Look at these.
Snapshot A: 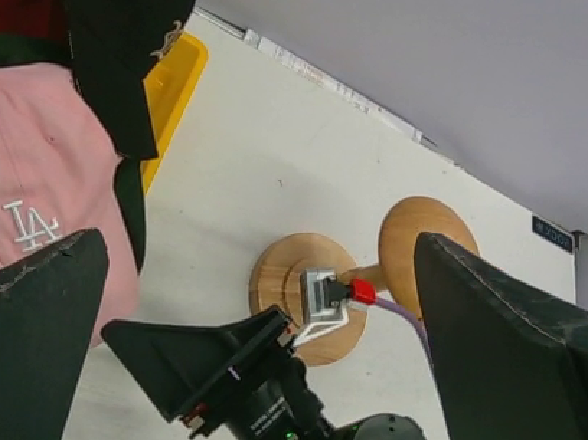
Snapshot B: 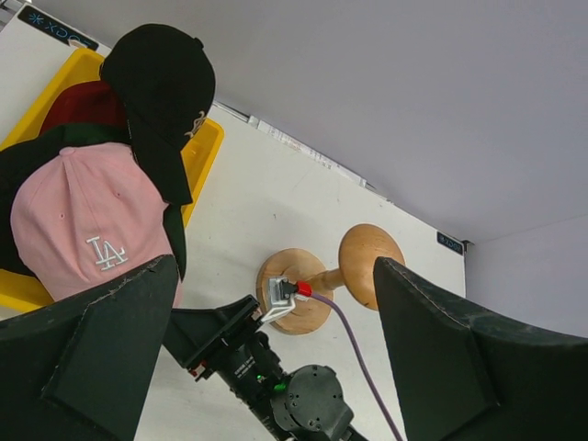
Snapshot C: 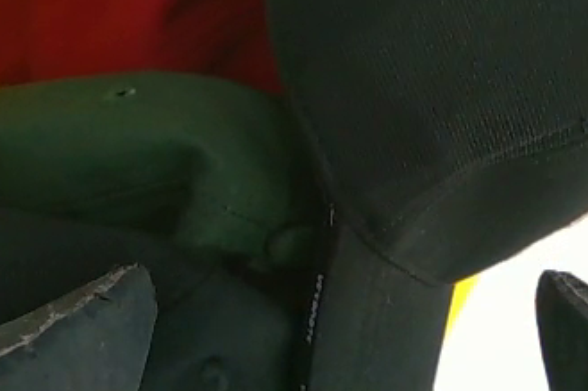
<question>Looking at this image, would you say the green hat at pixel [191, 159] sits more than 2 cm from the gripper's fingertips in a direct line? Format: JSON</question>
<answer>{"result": true}</answer>
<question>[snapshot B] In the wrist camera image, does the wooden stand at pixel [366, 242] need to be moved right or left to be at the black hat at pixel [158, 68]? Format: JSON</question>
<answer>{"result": "left"}</answer>
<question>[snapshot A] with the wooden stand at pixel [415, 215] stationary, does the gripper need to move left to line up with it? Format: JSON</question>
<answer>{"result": false}</answer>
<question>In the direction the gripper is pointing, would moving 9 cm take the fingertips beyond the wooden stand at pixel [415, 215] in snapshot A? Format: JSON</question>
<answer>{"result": false}</answer>
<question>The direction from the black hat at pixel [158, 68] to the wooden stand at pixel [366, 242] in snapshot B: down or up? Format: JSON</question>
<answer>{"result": "down"}</answer>
